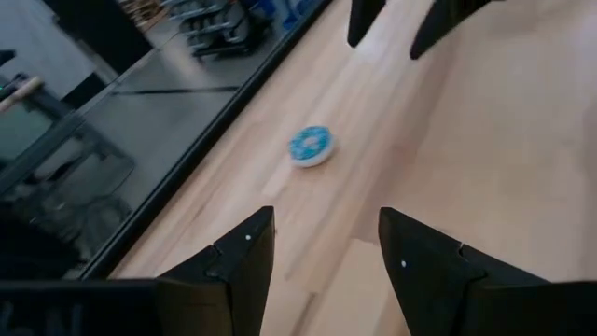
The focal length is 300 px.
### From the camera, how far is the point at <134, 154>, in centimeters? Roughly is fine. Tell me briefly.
Relative to the camera, the point at <134, 154> sits at a depth of 265 centimeters.

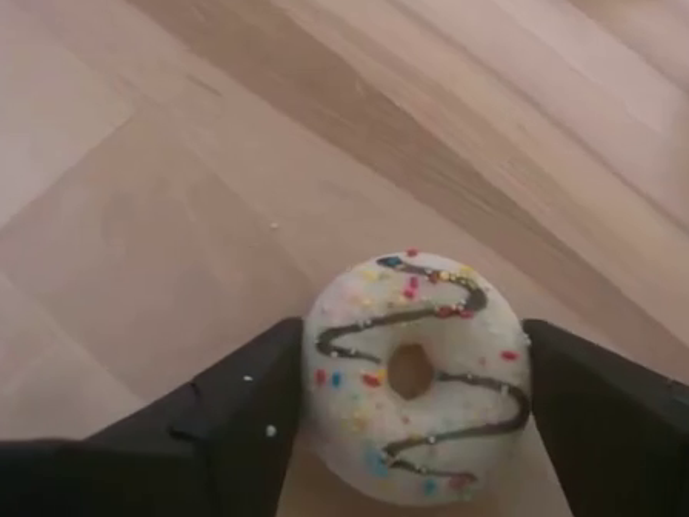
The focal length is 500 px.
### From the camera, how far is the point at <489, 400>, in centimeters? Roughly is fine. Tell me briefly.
Relative to the camera, the point at <489, 400> sits at a depth of 9 centimeters.

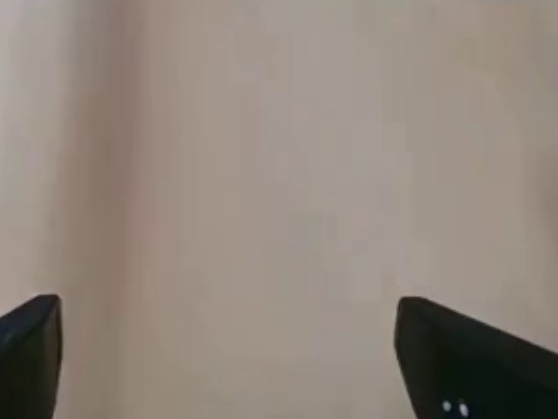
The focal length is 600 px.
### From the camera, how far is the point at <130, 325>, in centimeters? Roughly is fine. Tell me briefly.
Relative to the camera, the point at <130, 325> sits at a depth of 16 centimeters.

